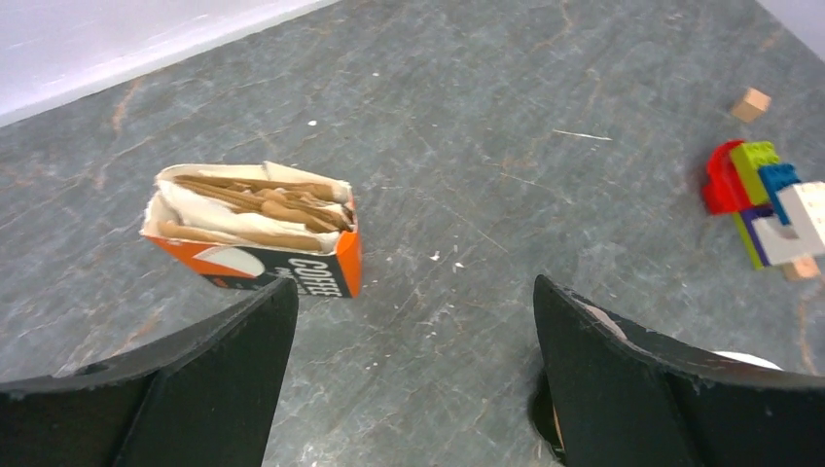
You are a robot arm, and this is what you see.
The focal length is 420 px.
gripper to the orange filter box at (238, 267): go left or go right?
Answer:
left
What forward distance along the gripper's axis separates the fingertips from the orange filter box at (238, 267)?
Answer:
0.111 m
